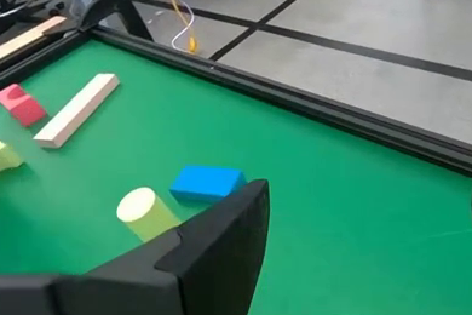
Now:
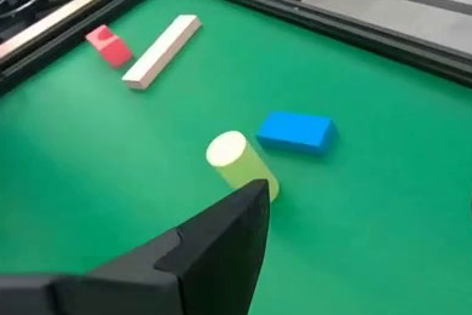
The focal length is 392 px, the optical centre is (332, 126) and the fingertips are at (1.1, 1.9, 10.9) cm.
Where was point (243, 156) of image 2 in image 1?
[152, 211]
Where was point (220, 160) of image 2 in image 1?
[130, 216]
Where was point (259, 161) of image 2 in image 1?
[169, 215]
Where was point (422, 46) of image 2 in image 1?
[333, 106]
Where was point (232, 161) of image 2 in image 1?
[141, 216]
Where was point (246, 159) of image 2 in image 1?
[154, 213]
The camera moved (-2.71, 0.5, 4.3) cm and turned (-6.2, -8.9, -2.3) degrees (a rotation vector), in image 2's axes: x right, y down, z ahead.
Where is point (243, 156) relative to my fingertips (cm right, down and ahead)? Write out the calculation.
Same point in image 1: (152, 211)
Lens distortion: small
Without the rotation = (152, 211) rotated by (6.2, 8.9, 2.3) degrees = (221, 158)
Parallax in x = 221 - 243 = -22 px
Pixels from centre = 221 - 332 = -111 px
Depth = (focal length * move right - pixels from centre * move ahead) / parallax = (392 * (-2.71) - (-111) * 4.3) / (-22) = (-1062.32 - (-477.3)) / (-22) = -585.02 / (-22) = 26.6 cm
Right of the camera = (x - centre x) * depth / focal length = (243 - 332) * 26.6 / 392 = -6.0 cm
Down from the camera = (y - centre y) * depth / focal length = (156 - 126) * 26.6 / 392 = 2.0 cm
Offset = (right, down, depth) - fingertips = (-6.0, 2.0, 26.6) - (1.1, 1.9, 10.9) = (-7.1, 0.1, 15.7) cm
Would the fingertips close on that exact spot? no
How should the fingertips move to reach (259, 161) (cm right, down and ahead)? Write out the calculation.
Same point in image 1: (169, 215)
Lens distortion: small
Without the rotation = (169, 215) rotated by (6.2, 8.9, 2.3) degrees = (236, 163)
Parallax in x = 236 - 259 = -23 px
Pixels from centre = 236 - 332 = -96 px
Depth = (focal length * move right - pixels from centre * move ahead) / parallax = (392 * (-2.71) - (-96) * 4.3) / (-23) = (-1062.32 - (-412.8)) / (-23) = -649.52 / (-23) = 28.2 cm
Right of the camera = (x - centre x) * depth / focal length = (259 - 332) * 28.2 / 392 = -5.3 cm
Down from the camera = (y - centre y) * depth / focal length = (161 - 126) * 28.2 / 392 = 2.5 cm
Offset = (right, down, depth) - fingertips = (-5.3, 2.5, 28.2) - (1.1, 1.9, 10.9) = (-6.4, 0.6, 17.3) cm
Would the fingertips close on that exact spot? no
